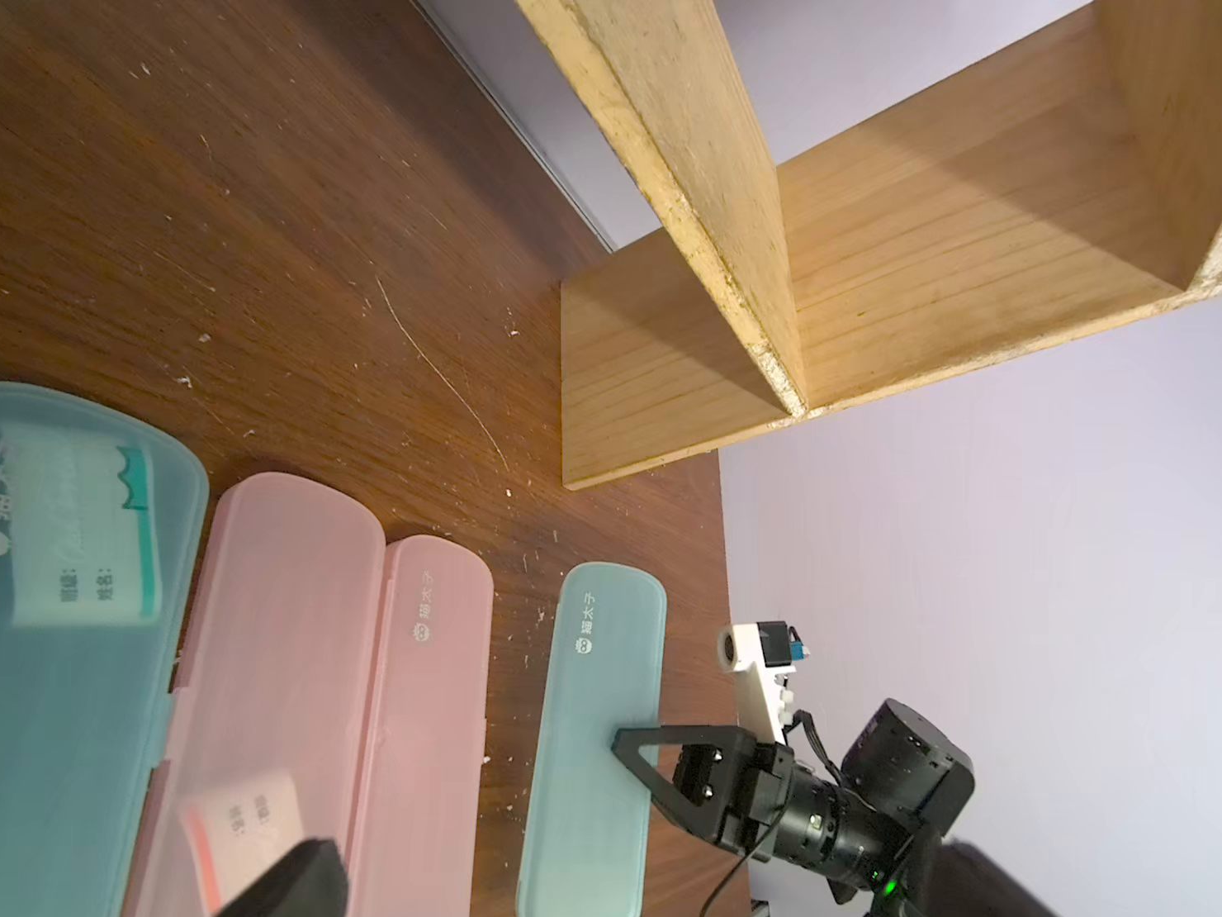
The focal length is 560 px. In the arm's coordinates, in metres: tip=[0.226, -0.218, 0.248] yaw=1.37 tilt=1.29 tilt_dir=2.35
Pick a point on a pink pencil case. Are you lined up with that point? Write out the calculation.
Pink pencil case: at (330, 683)
Going straight down, the gripper lands at: (87, 844)
Gap right in the picture ≈ 0.071 m
Gap up in the picture ≈ 0.063 m
Picture right, in the arm's axes = (cos(yaw), sin(yaw)) = (cos(1.37), sin(1.37)) = (0.199, 0.980)
Picture up, in the arm's axes = (-sin(yaw), cos(yaw)) = (-0.980, 0.199)
Move = gap right × picture right + gap up × picture up = 0.071 × (0.199, 0.980) + 0.063 × (-0.980, 0.199) = (-0.048, 0.082) m
New position = tip + move = (0.226, -0.218) + (-0.048, 0.082) = (0.178, -0.136) m
Length of the move = √((-0.048)² + 0.082²) = 0.095 m
Lined up (within 0.02 m)? 0.095 ≥ 0.02, so no
